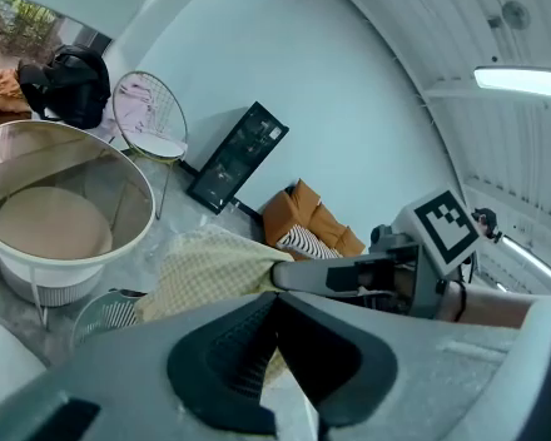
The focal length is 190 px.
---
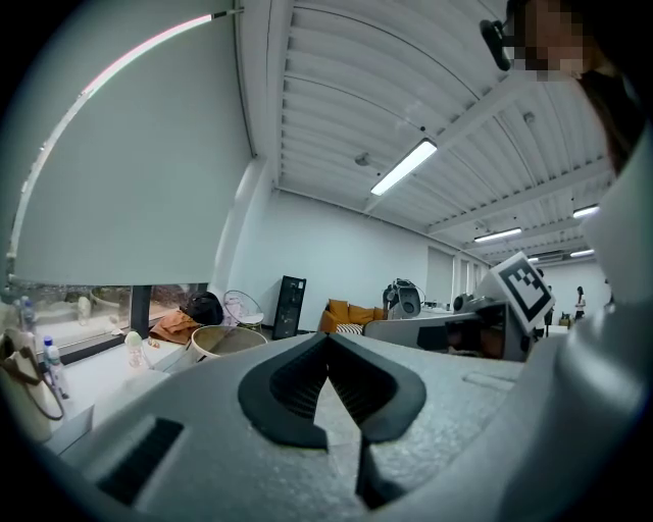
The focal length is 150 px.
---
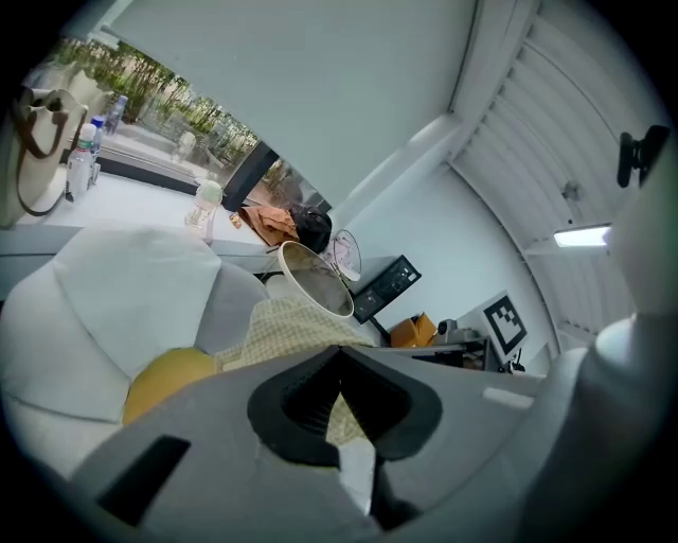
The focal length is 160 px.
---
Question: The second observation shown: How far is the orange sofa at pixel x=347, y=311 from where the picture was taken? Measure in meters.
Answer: It's about 2.88 meters away.

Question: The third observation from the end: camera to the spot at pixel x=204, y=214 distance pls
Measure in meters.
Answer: 1.69 meters or so.

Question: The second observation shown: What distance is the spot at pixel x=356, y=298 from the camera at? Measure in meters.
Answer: Its depth is about 3.15 meters.

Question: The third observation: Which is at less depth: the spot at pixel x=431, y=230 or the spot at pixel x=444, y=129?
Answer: The spot at pixel x=444, y=129, I think.

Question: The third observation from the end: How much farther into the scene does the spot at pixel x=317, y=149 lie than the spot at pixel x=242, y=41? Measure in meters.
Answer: Looks like 0.68 meters.

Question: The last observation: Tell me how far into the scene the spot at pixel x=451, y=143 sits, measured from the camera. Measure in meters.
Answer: I'd estimate 1.62 meters.

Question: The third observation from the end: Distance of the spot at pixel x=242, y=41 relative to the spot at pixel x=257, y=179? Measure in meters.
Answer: Just about 1.52 meters.

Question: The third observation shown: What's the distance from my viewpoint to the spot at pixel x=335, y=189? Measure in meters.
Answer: 1.29 meters, roughly.

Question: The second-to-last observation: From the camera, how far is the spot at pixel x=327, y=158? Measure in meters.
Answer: 2.29 meters from the camera.

